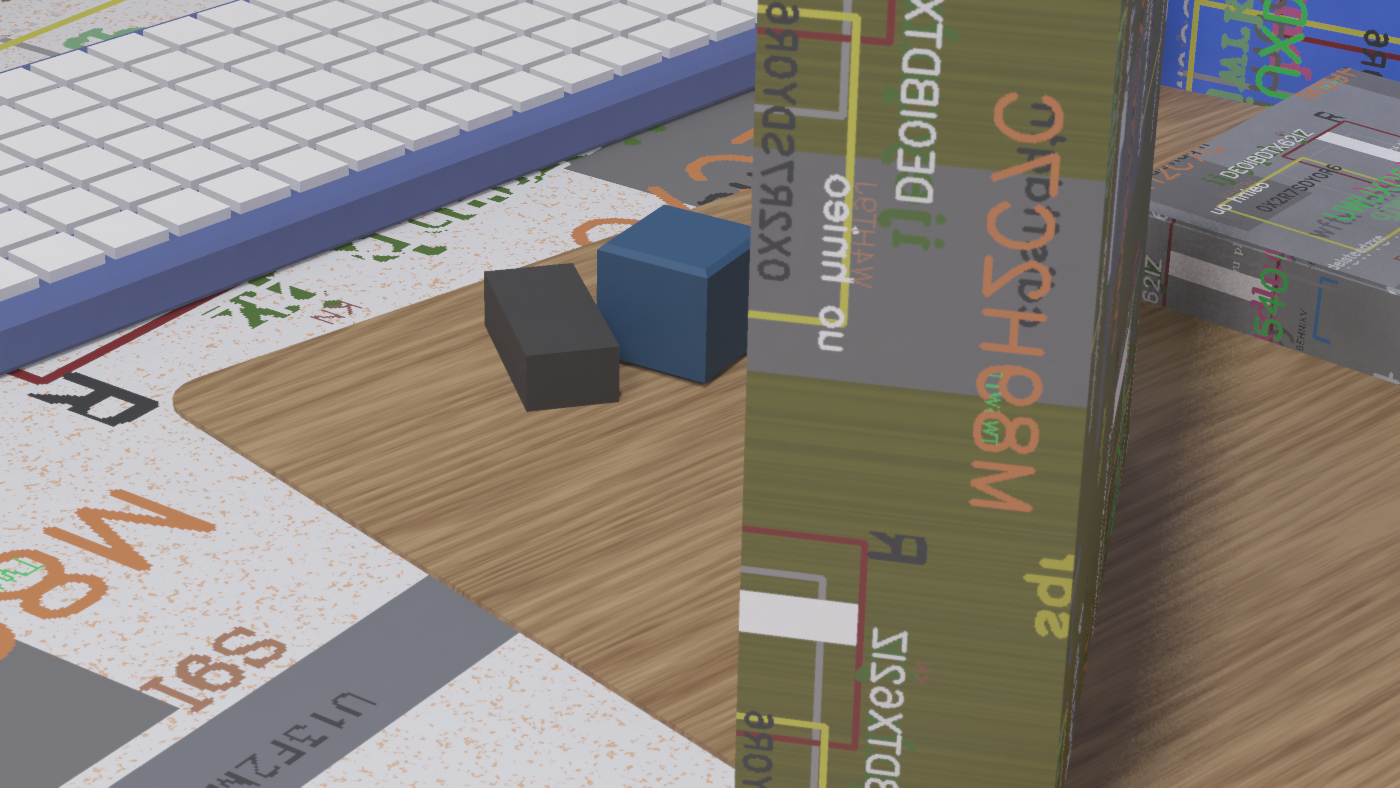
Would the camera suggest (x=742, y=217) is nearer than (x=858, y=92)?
No

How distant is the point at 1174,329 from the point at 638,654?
196mm

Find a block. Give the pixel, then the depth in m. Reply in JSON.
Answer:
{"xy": [677, 292], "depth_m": 0.720}

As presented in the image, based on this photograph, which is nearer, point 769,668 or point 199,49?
point 769,668

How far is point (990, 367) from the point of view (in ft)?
1.70

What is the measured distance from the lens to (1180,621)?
63.9 cm

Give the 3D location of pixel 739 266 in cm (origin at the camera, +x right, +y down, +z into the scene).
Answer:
(0.9, -2.9, 72.7)

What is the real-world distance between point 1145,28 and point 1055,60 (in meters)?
0.09

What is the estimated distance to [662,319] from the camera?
72.5 centimetres

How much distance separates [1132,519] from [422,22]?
11.93 inches

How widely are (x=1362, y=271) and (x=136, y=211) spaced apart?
0.29 m

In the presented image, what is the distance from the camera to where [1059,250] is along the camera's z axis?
506 millimetres

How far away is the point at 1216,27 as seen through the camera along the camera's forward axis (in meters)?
0.89

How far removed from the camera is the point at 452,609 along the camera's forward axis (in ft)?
2.10

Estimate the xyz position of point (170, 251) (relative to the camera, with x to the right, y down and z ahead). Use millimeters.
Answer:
(-126, -34, 758)

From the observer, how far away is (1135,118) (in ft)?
1.88

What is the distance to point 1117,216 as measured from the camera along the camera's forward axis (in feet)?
1.79
